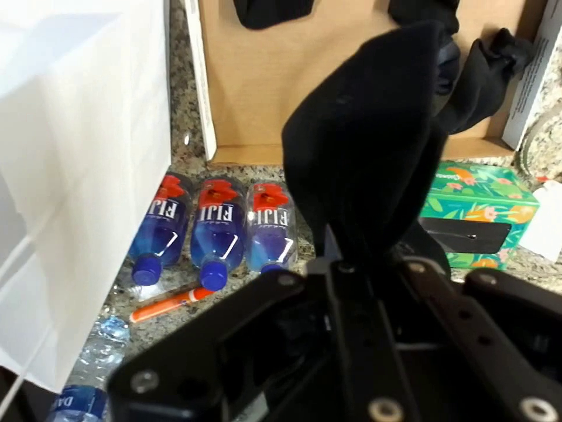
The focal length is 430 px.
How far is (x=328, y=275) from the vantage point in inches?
4.90

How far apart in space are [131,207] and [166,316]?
226mm

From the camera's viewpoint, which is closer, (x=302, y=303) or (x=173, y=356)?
(x=173, y=356)

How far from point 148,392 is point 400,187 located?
0.086 meters

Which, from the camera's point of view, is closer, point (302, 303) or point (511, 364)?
point (511, 364)

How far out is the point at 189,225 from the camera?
54.4 centimetres

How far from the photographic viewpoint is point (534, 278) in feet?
1.980

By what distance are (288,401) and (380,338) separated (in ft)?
0.076

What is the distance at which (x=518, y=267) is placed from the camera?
620mm

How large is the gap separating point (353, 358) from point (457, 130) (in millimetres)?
501

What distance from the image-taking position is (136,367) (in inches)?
3.48

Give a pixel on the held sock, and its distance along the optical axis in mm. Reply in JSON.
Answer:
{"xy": [362, 135], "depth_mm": 129}

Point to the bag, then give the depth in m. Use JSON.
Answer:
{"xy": [68, 141], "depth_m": 0.271}

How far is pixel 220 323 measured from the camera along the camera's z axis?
0.336ft

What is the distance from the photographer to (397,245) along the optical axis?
0.455 feet

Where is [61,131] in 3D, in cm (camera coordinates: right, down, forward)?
(-13.3, -4.8, 26.1)

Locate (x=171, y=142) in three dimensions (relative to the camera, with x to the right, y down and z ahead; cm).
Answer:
(-14.5, -9.0, 56.8)

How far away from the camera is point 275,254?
0.514 metres

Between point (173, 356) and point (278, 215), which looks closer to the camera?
point (173, 356)
